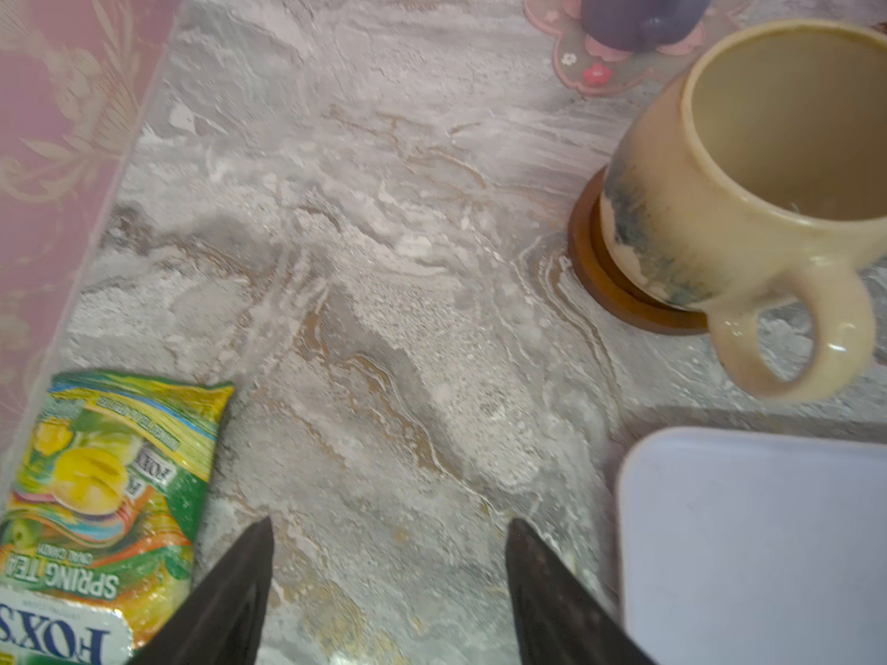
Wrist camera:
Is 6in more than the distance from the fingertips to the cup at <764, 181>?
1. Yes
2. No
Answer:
2
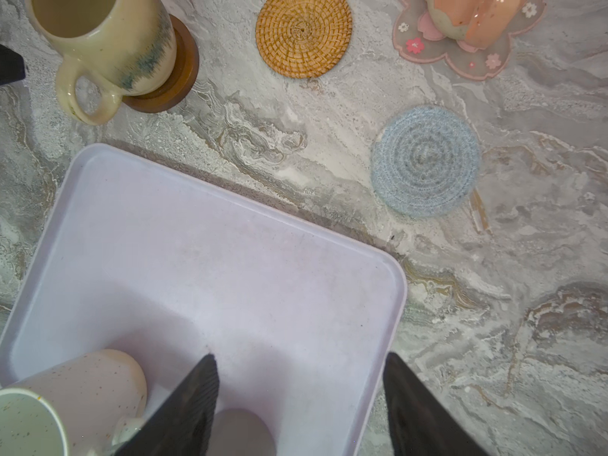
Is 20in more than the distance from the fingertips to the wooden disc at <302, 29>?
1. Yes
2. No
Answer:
1
